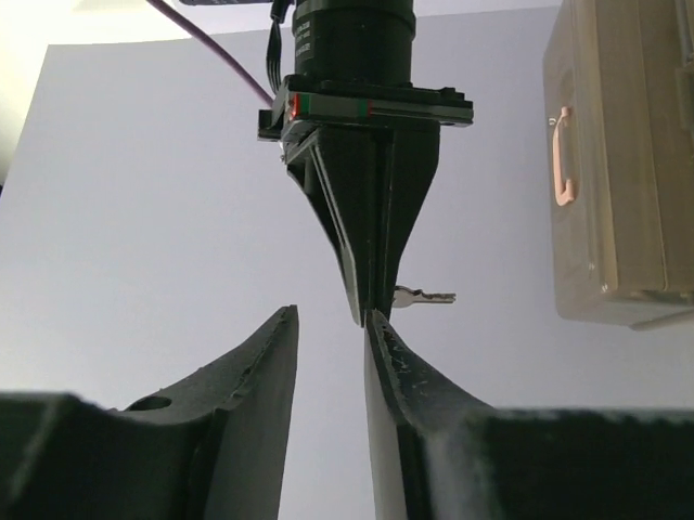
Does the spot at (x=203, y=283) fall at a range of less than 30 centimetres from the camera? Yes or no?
no
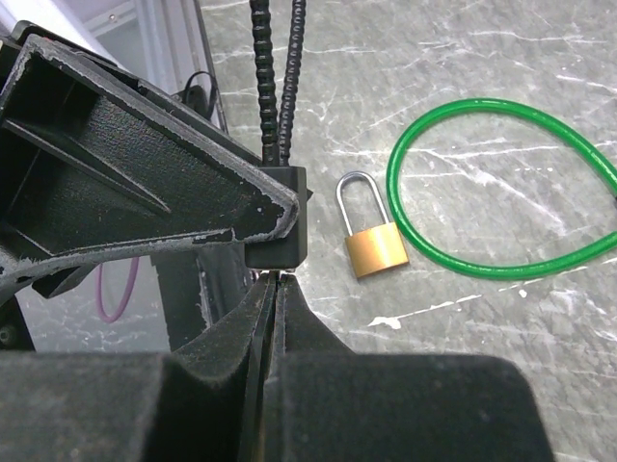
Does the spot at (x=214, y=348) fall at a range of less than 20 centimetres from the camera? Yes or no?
yes
